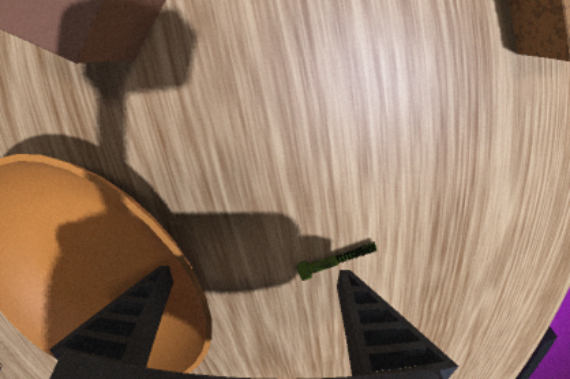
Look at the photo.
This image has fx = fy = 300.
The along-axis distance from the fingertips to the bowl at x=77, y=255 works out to 2 cm.
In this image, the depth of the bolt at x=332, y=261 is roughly 15 cm.
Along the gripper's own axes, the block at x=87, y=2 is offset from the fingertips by 4 cm left, 11 cm up and 1 cm back.
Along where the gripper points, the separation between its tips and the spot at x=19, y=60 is 3 cm.
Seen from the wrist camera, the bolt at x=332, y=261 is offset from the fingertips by 4 cm right.
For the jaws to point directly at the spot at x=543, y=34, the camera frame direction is up.
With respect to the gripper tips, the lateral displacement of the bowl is 11 cm left.
